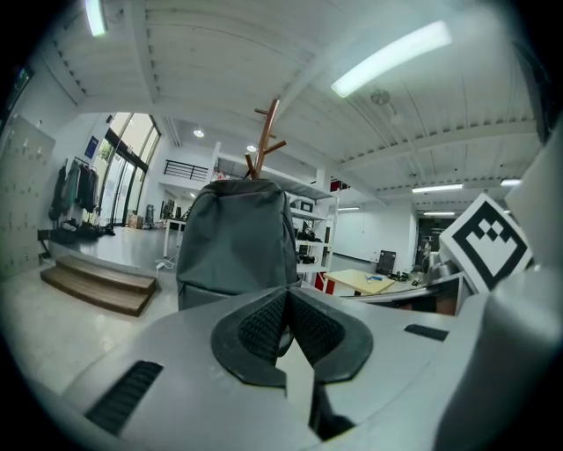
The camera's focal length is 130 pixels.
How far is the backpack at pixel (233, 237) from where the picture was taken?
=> Around 285 millimeters.
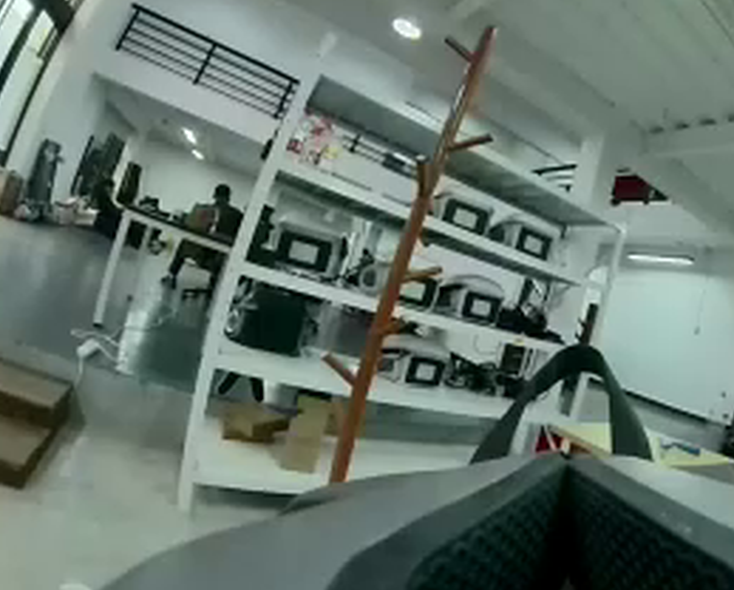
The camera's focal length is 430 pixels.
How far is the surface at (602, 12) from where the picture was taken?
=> Around 1764 millimeters.
